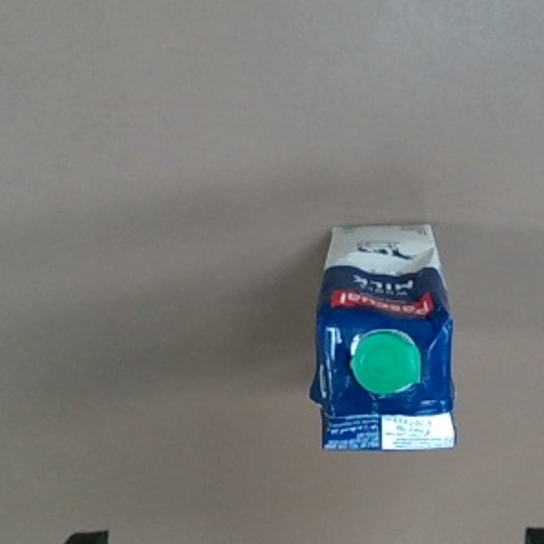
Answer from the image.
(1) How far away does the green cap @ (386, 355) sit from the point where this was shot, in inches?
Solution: 13.6 inches.
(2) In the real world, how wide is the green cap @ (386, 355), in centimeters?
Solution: 3.4 centimeters.
